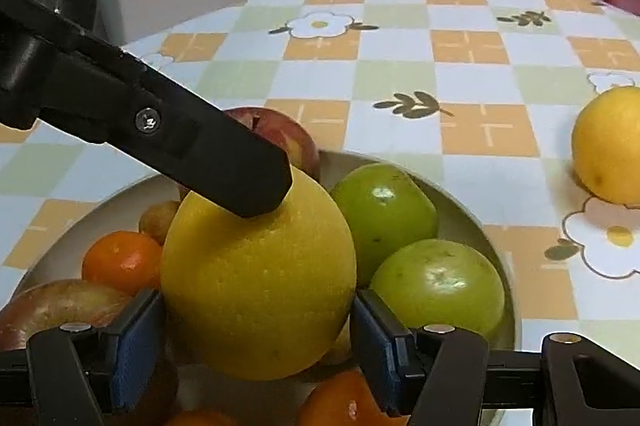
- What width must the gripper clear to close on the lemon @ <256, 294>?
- 45 millimeters.
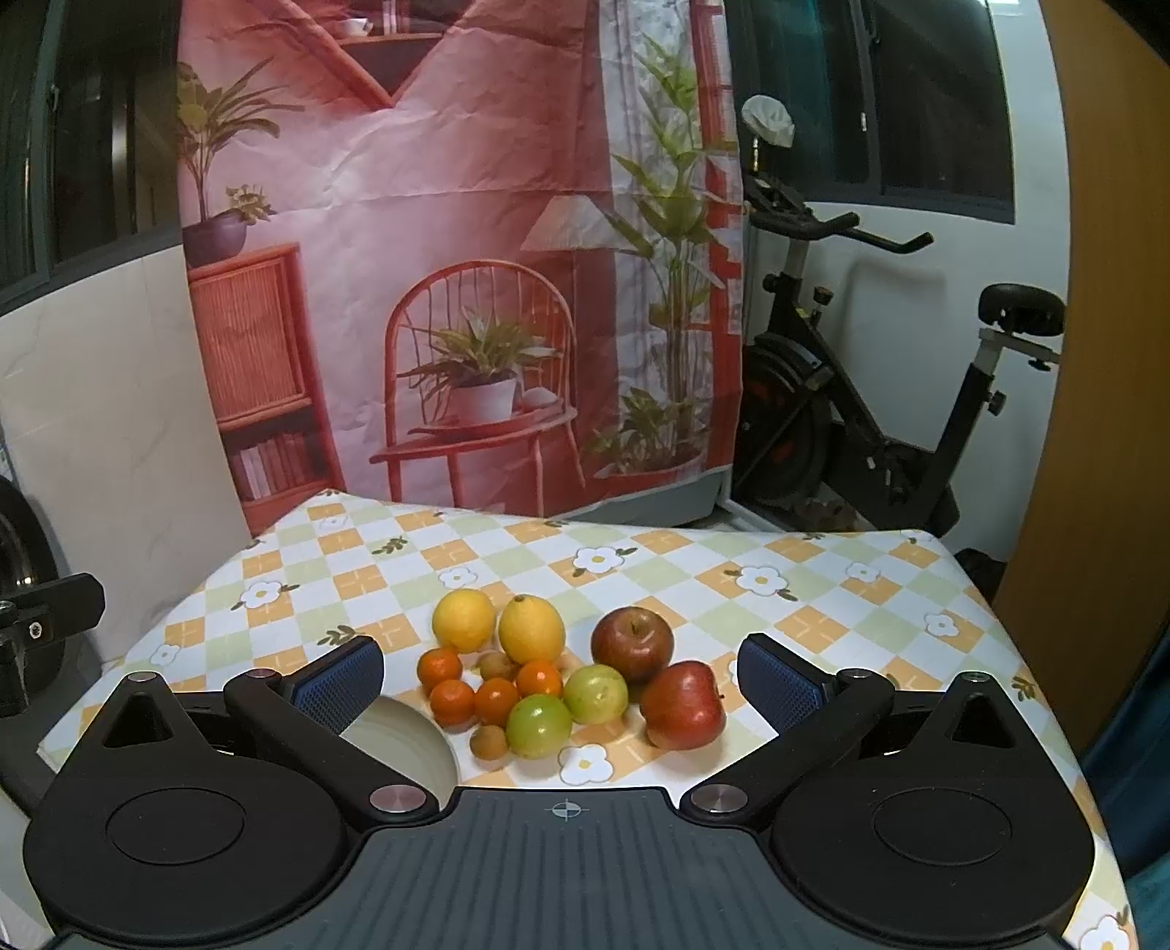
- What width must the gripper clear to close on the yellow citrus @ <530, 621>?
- 53 millimeters.
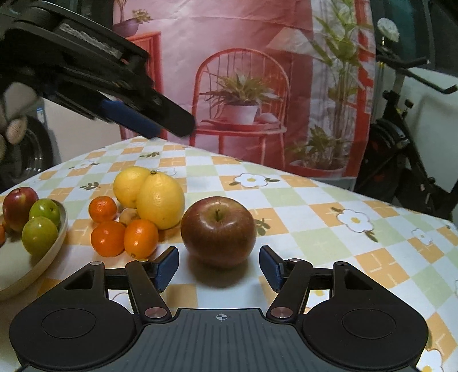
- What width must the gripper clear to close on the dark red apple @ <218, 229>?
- 63 millimeters.
